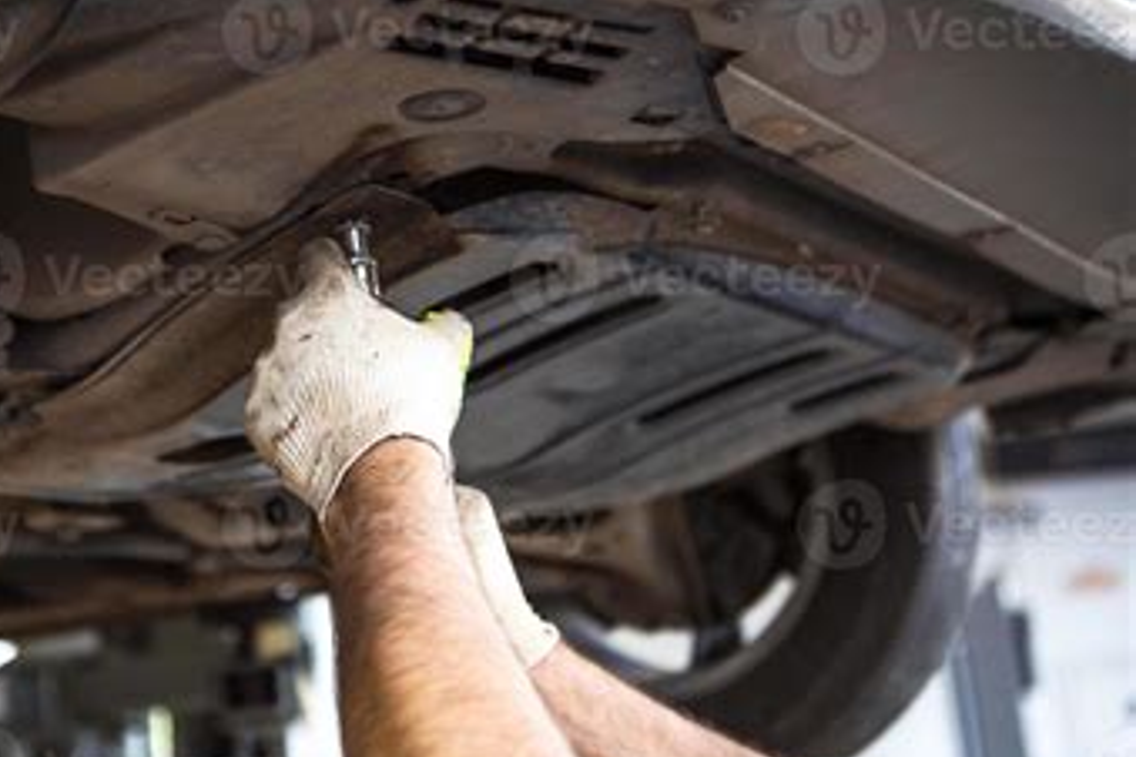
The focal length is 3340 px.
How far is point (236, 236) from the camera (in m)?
2.122
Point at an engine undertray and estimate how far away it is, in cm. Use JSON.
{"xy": [554, 366], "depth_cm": 240.2}
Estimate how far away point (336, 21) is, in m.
1.896
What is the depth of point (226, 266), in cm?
216.1
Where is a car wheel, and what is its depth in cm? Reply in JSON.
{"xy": [815, 591], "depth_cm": 313.8}
